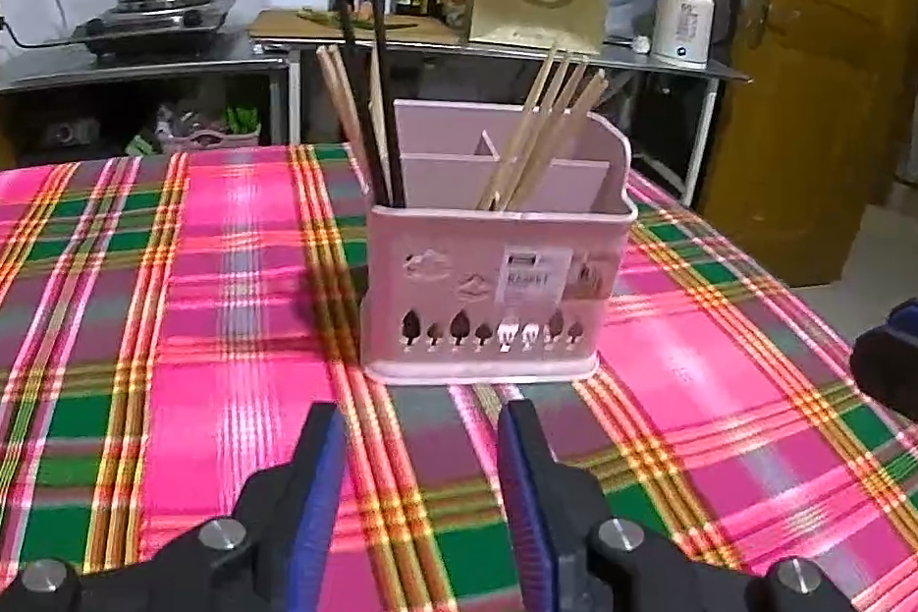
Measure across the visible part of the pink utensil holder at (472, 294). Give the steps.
Actual size ≈ 13.7 cm
Opposite edges: (367, 239), (621, 257)
Size in pixels = √((621 − 367)² + (257 − 239)²) = 255 px
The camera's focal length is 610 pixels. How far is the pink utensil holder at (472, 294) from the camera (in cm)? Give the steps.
Distance from the camera = focal length × actual size / size in pixels = 610 × 13.7 / 255 = 32.8 cm
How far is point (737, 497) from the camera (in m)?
0.27
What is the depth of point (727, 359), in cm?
37.6
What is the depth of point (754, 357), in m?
0.38
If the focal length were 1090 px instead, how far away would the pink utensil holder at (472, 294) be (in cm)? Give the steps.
Distance from the camera = focal length × actual size / size in pixels = 1090 × 13.7 / 255 = 58.6 cm
